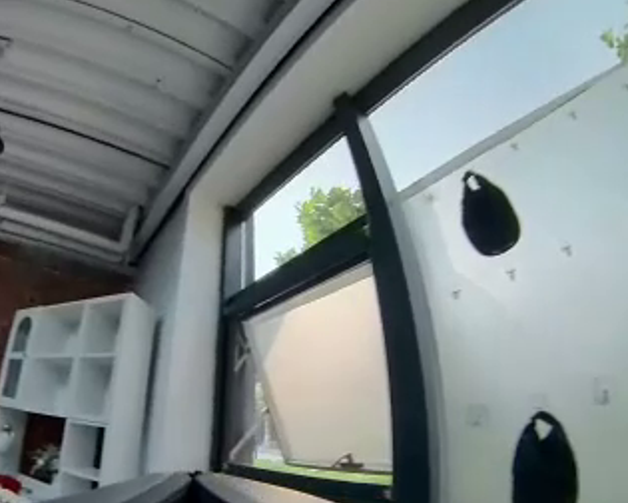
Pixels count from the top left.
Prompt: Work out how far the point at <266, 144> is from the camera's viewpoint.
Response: Approximately 1529 millimeters.

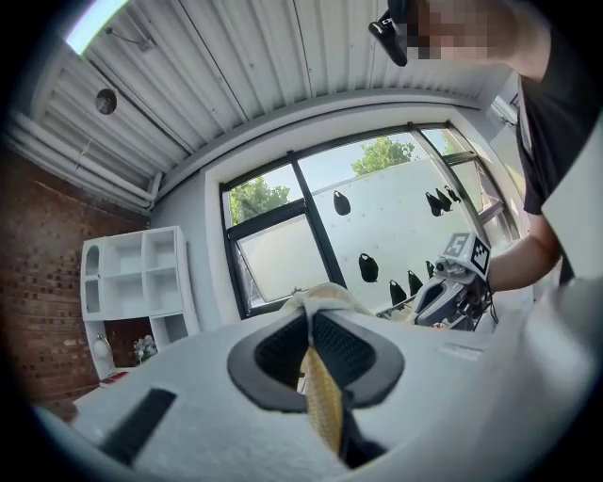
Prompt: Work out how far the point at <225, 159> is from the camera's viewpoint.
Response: Approximately 1252 millimeters.

